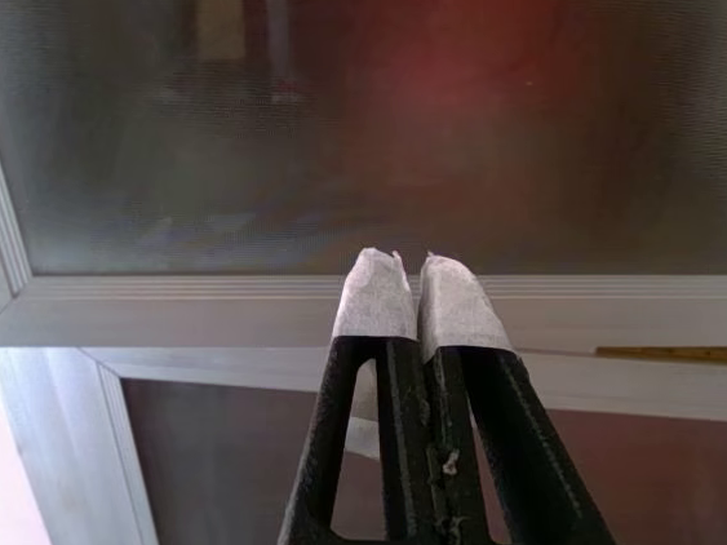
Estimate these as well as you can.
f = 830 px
**Question:** Tell me the distance from the viewpoint to the door at (545, 308).
**Answer:** About 35.5 cm

**Question:** Tell me the distance between the camera and pixel (665, 524).
**Answer:** About 43.4 cm

**Question:** Report the depth value at pixel (696, 322).
**Answer:** About 34.6 cm

**Question:** What's the depth to pixel (177, 305)?
**Answer:** About 38.0 cm

**Question:** Report the depth value at pixel (208, 459).
**Answer:** About 43.5 cm

